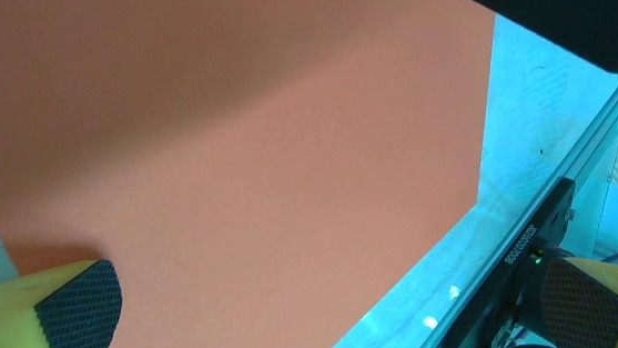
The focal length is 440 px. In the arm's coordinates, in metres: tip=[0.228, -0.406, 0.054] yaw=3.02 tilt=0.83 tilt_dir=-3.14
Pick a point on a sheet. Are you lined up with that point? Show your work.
Sheet: pixel (233, 137)
Spot straight below the gripper: (231, 218)
Offset right in the picture ≈ 0.002 m
Offset up in the picture ≈ 0.023 m
Picture right, in the arm's axes = (cos(yaw), sin(yaw)) = (cos(3.02), sin(3.02)) = (-0.993, 0.121)
Picture up, in the arm's axes = (-sin(yaw), cos(yaw)) = (-0.121, -0.993)
Move = offset right · picture right + offset up · picture up = 0.002 · (-0.993, 0.121) + 0.023 · (-0.121, -0.993) = (-0.005, -0.023) m
New position = tip + move = (0.228, -0.406) + (-0.005, -0.023) = (0.223, -0.429) m
Length of the move = √((-0.005)² + (-0.023)²) = 0.024 m
Lined up (within 0.02 m)? 0.024 ≥ 0.02, so no
